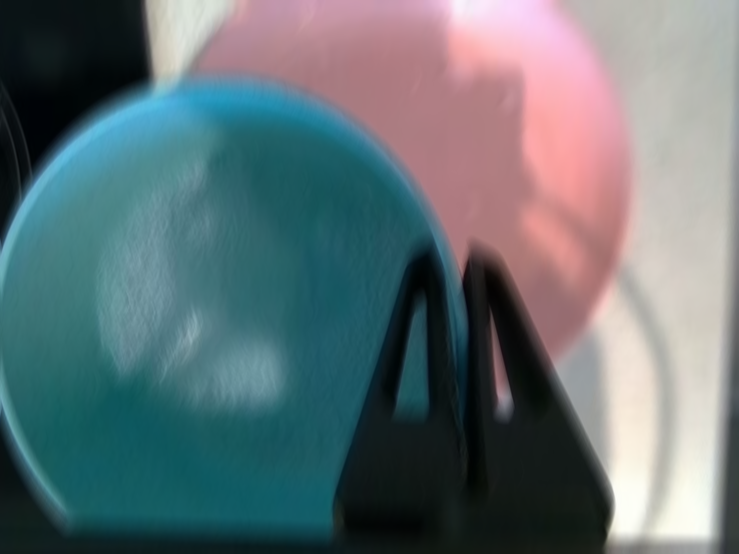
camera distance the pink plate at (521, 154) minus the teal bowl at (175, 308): 4.1 cm
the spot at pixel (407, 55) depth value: 23.0 cm
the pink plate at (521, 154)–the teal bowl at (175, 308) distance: 16.6 cm
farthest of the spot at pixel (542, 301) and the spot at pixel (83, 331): the spot at pixel (542, 301)
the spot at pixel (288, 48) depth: 22.5 cm
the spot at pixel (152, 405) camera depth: 18.6 cm
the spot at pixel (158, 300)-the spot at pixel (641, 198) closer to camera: the spot at pixel (158, 300)
